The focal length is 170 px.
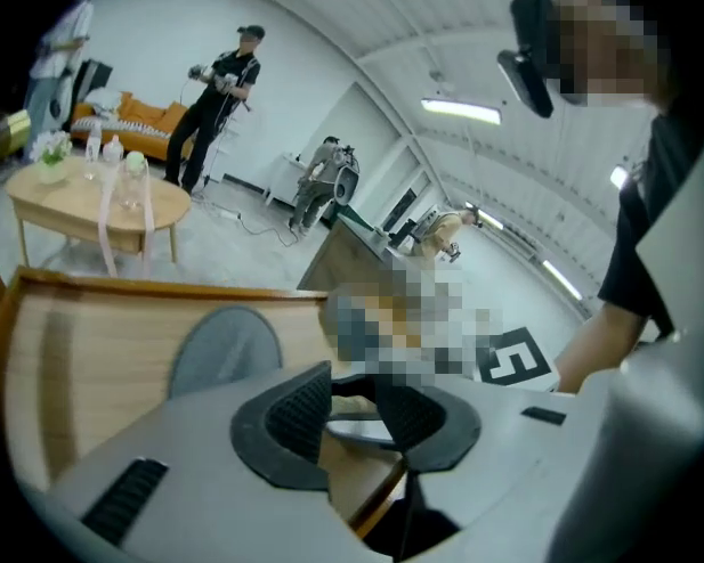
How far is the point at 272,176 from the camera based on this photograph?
2426 millimetres

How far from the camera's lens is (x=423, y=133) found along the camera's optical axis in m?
2.663

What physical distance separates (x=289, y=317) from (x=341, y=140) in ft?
11.434

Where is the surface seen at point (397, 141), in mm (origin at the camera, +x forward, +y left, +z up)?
(3008, -967, 2966)

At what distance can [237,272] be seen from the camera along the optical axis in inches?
42.84

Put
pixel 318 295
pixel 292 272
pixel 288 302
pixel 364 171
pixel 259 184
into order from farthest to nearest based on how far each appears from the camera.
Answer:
1. pixel 364 171
2. pixel 259 184
3. pixel 292 272
4. pixel 318 295
5. pixel 288 302

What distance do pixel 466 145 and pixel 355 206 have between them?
8.225ft

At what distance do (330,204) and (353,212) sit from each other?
50.8 centimetres

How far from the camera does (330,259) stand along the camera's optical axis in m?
0.696

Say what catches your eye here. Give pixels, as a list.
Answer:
- round table [85,203]

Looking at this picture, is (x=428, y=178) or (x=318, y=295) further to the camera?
(x=428, y=178)

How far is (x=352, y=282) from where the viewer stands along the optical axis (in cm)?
60.0

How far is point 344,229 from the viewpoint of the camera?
65.1 cm

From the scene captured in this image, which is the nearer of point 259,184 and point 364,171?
point 259,184

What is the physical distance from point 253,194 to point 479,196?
468.0cm

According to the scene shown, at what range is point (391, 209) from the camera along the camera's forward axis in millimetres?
4203

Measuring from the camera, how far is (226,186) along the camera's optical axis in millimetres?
1920

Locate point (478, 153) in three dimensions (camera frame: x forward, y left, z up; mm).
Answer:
(2001, -2021, 2051)
